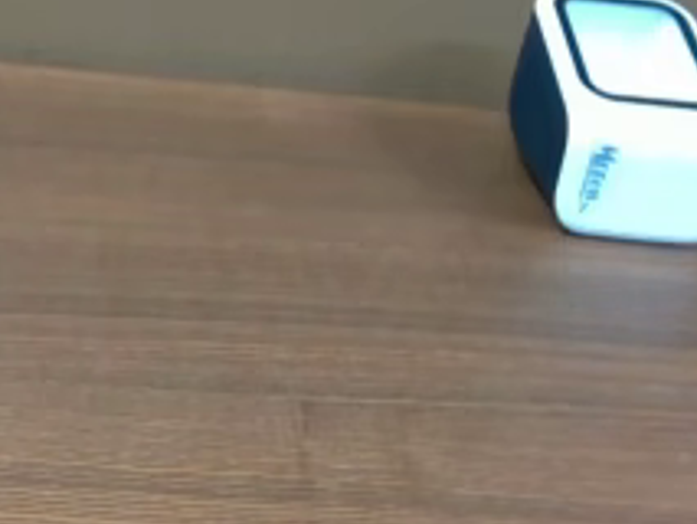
Depth of the surface at (299, 221) minus depth of the surface at (240, 492) (millimetres)?
156
For this image, determine the depth of the surface at (607, 207). Give it in millimetres.
537
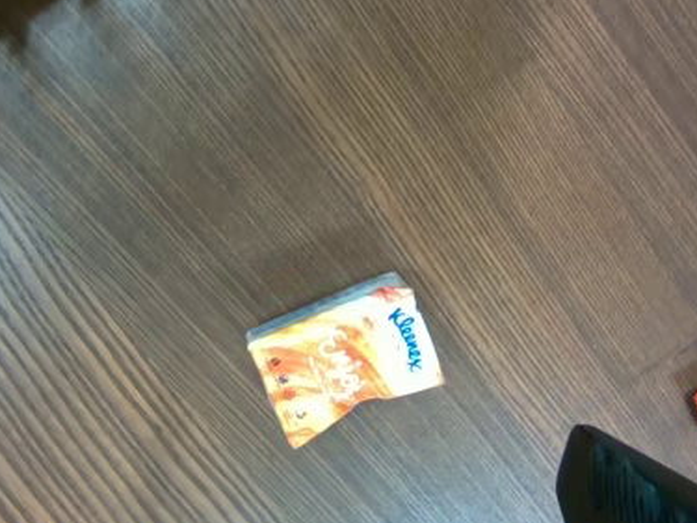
For this image, determine the depth of the surface at (398, 358). Give it in millimetres.
258
